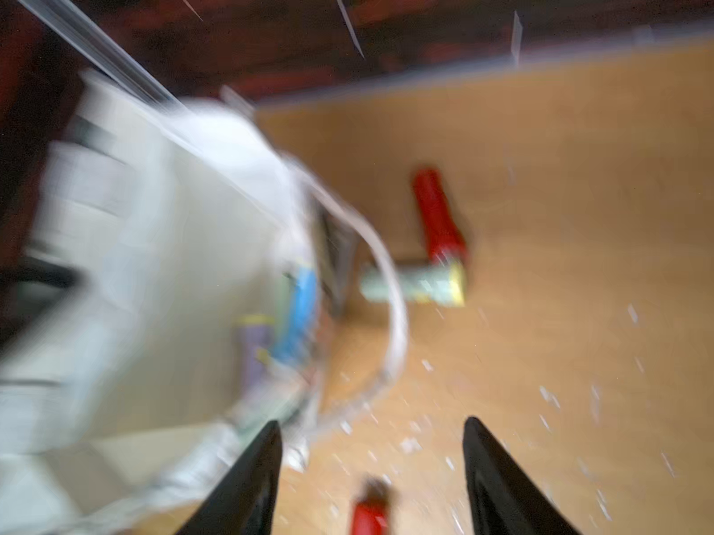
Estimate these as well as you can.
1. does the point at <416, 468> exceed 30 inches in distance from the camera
no
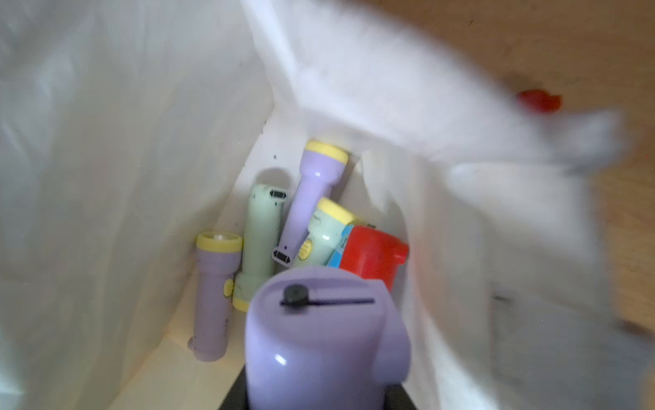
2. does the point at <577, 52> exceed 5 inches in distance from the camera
yes
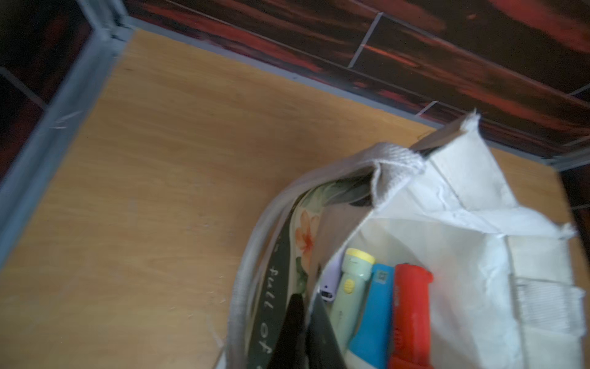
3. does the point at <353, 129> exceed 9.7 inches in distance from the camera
yes
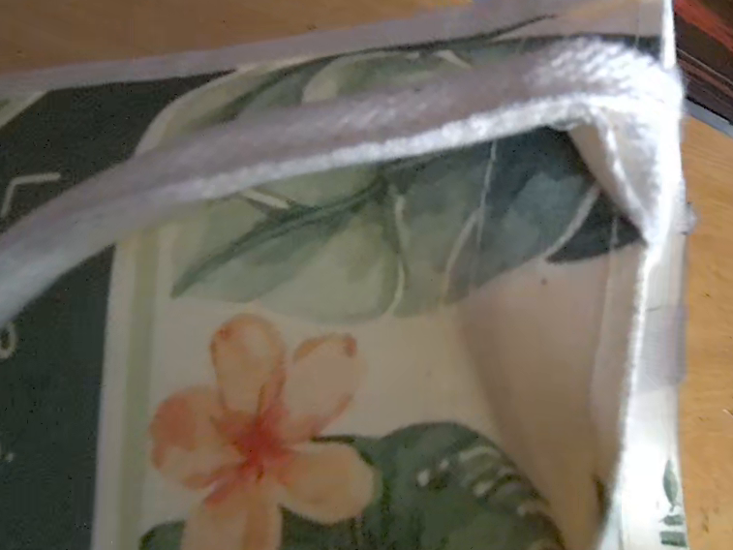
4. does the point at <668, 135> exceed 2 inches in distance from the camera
yes
